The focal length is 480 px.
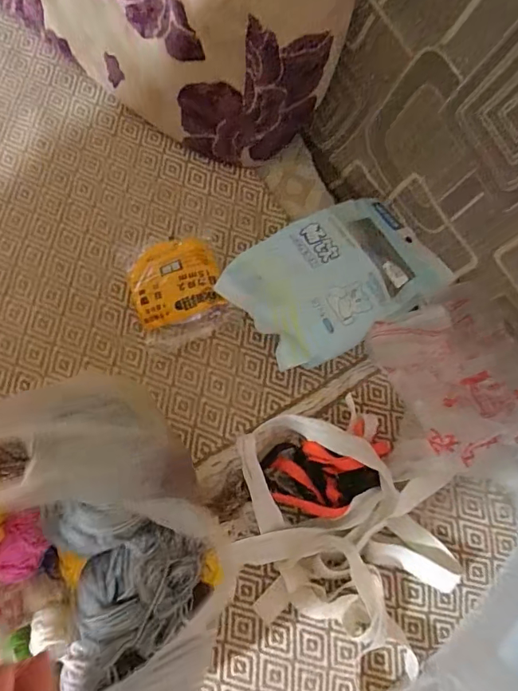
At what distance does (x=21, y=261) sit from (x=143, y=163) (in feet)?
0.640

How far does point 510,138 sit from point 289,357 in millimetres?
298

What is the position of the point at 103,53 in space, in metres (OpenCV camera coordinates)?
(-0.189, -0.356, 0.588)

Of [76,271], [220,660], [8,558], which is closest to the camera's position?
[8,558]

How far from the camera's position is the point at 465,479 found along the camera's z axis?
0.526 metres

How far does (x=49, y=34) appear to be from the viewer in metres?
0.642

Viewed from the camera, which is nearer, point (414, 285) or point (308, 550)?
point (308, 550)

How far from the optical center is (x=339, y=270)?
52.3 cm

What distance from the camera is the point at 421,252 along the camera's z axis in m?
0.579

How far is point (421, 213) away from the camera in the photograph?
565 millimetres

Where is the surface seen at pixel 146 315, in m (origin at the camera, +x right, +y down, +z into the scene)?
(-0.127, -0.034, 0.545)

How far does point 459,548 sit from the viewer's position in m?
0.509

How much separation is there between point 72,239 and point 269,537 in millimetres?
413

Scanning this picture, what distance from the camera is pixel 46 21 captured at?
61.8 centimetres

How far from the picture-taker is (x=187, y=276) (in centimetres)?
55.2

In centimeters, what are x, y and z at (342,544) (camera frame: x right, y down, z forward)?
(8.2, 19.7, 47.8)

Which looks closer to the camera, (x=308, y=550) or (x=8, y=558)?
(x=8, y=558)

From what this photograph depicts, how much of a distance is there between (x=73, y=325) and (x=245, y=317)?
0.650 ft

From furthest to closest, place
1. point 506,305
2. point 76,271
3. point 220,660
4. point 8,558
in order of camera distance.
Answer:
point 76,271
point 506,305
point 220,660
point 8,558

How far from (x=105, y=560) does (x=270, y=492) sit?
0.186 meters

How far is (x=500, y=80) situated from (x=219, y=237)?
332 millimetres

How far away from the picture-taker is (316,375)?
1.834ft
